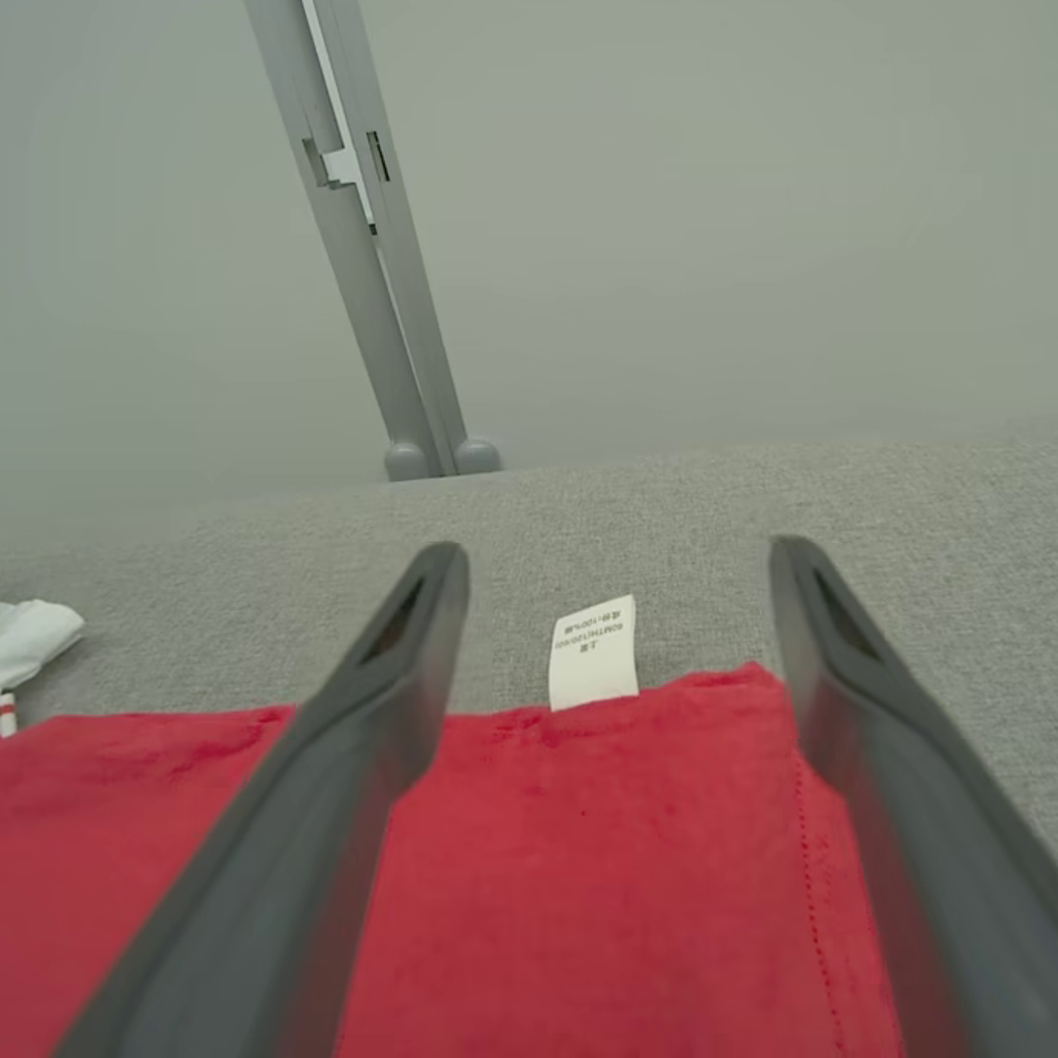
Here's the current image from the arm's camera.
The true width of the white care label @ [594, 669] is 25 mm.
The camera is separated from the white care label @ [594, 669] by 216 mm.
